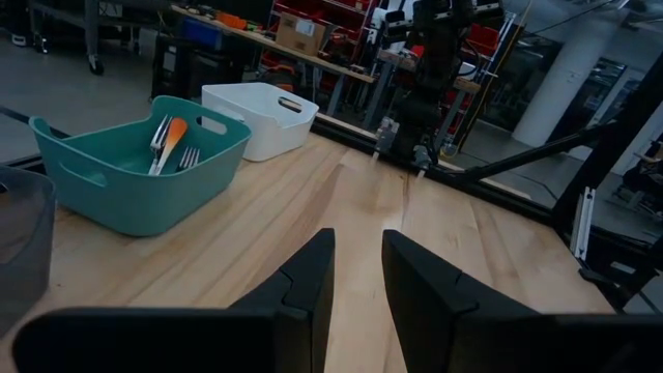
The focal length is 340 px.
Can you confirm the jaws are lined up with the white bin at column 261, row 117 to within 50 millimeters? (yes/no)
No.
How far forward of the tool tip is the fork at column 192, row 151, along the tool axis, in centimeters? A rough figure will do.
36 centimeters.
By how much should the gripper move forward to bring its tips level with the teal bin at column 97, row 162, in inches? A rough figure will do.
7 inches.
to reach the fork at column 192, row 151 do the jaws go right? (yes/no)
No.
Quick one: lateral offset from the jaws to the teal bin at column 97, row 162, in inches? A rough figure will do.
Left 8 inches.
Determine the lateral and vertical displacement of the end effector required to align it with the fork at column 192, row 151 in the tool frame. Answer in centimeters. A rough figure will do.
Left 21 centimeters; down 5 centimeters.
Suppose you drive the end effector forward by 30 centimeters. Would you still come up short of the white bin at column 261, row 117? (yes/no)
Yes.
